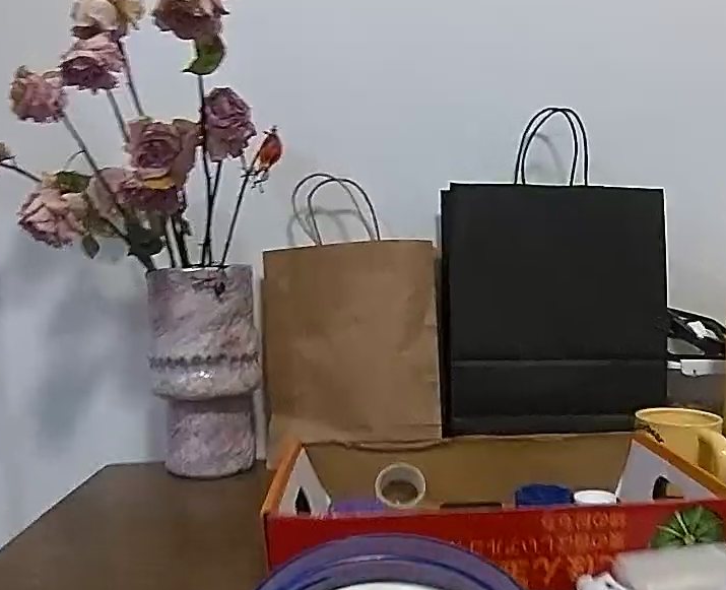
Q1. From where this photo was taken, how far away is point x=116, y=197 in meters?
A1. 0.826

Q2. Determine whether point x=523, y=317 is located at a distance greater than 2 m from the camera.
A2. No

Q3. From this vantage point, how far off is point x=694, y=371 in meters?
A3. 0.828

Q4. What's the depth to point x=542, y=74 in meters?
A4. 0.943

